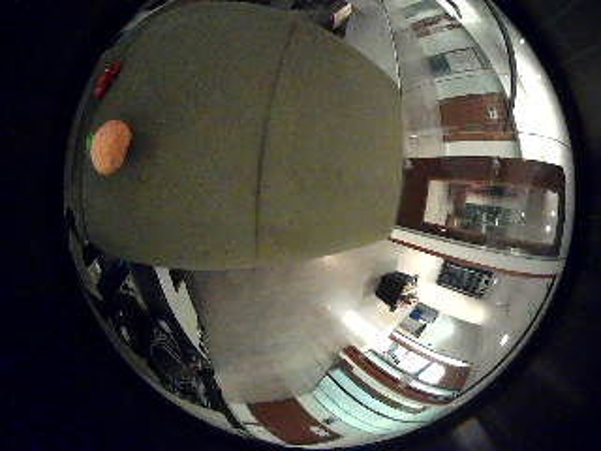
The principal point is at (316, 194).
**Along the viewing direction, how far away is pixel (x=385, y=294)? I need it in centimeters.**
Pixel (x=385, y=294) sits about 132.2 cm away.

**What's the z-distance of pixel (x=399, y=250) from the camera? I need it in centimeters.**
Estimated at 161.3 cm.

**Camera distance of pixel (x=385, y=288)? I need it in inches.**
I'd estimate 53.8 in.

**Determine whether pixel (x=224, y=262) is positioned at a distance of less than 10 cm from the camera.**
no

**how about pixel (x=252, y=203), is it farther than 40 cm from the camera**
no

